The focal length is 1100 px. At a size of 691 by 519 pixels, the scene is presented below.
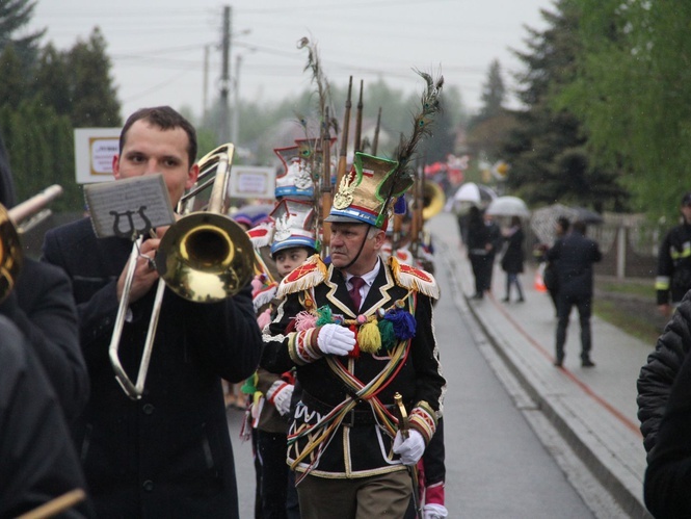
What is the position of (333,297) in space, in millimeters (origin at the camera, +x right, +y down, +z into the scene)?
(-53, 163, 4679)

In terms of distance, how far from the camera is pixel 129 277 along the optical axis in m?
2.98

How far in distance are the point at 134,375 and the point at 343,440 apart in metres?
1.51

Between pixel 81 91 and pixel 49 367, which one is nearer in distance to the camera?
pixel 49 367

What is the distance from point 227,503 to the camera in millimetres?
3260

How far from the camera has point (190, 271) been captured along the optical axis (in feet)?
9.62

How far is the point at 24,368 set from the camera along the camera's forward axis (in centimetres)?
182

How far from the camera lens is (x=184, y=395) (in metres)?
3.18

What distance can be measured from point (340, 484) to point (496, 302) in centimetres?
2075

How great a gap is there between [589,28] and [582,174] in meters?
21.8

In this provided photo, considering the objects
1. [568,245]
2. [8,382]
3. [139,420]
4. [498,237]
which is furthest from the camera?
[498,237]

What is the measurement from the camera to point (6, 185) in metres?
2.22

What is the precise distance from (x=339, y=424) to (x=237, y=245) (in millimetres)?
1688

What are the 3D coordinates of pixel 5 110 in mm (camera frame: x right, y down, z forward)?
(-9234, -4038, 29890)

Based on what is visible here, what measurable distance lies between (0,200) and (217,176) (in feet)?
3.86

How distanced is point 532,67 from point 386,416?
4184cm

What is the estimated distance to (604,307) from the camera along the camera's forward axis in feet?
77.0

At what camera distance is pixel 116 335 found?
2913 mm

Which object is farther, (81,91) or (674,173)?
(81,91)

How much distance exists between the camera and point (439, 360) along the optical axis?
15.8ft

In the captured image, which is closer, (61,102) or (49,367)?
(49,367)

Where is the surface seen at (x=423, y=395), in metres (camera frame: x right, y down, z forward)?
(0.33, 0.57, 4.61)

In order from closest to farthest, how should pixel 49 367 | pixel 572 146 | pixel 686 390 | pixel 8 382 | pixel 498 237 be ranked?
pixel 8 382 → pixel 49 367 → pixel 686 390 → pixel 498 237 → pixel 572 146
